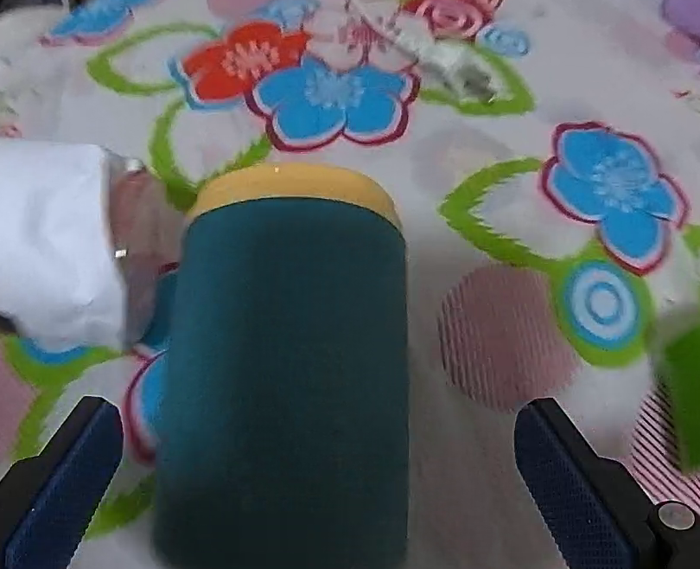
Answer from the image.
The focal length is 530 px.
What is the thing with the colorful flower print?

It is a white floral cloth covering the surface.

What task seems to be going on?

The gripper seems to be reaching to grasp a dark teal container with a yellow rim.

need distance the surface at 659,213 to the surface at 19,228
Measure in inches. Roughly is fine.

10 inches

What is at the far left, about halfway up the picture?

It is a white, wrapped-looking object with a brownish end, lying on its side.

